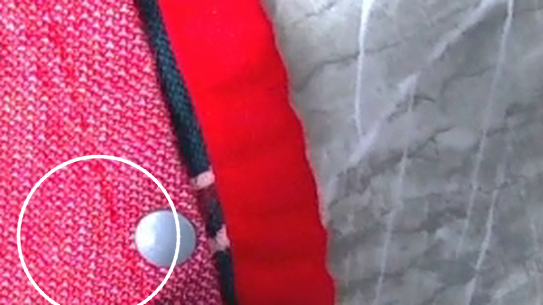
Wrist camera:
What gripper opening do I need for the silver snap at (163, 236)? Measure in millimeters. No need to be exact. 12 mm.
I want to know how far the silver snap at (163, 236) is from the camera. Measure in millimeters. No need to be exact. 141 mm.
